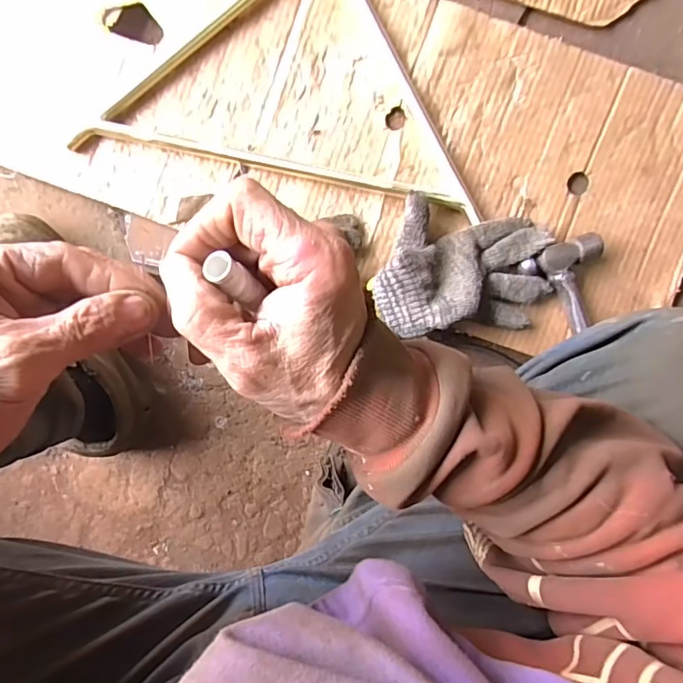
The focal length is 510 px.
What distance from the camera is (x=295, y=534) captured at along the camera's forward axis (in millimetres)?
622

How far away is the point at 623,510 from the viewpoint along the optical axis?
0.860ft

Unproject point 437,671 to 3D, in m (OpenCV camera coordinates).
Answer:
(0.039, 0.142, 0.218)

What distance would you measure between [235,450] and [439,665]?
1.423 ft

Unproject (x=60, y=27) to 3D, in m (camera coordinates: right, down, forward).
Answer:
(-0.309, -0.339, 0.541)

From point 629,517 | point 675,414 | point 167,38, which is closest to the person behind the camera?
point 629,517

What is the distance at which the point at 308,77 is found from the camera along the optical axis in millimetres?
571

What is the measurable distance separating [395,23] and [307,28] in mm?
92

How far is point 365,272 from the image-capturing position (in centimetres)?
58.3

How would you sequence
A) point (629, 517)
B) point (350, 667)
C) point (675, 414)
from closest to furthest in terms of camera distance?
point (350, 667), point (629, 517), point (675, 414)

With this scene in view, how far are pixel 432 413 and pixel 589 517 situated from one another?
0.095 metres

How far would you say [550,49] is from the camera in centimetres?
57.7

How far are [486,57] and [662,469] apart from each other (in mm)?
467

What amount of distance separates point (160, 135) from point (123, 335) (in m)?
0.410

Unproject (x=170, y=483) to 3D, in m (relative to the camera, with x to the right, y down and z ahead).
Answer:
(-0.218, 0.180, 0.609)

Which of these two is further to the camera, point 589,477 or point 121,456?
point 121,456

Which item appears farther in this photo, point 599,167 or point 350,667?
point 599,167

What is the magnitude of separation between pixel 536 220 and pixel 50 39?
563 mm

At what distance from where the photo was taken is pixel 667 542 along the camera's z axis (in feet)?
0.849

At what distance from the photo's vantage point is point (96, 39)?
1.785 ft

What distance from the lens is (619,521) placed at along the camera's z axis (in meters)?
0.260

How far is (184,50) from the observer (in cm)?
55.2
